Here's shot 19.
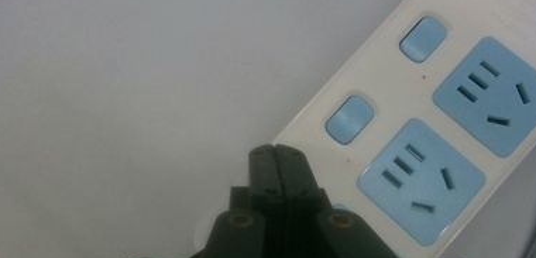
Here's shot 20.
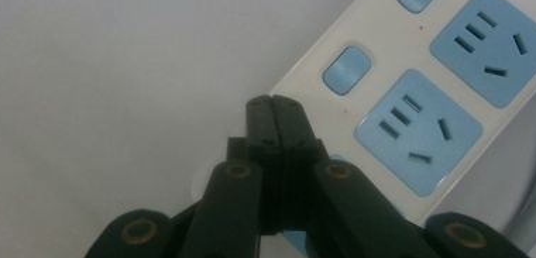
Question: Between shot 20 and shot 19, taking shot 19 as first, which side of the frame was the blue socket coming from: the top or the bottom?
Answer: the bottom

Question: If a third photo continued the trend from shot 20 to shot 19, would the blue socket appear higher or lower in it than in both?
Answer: lower

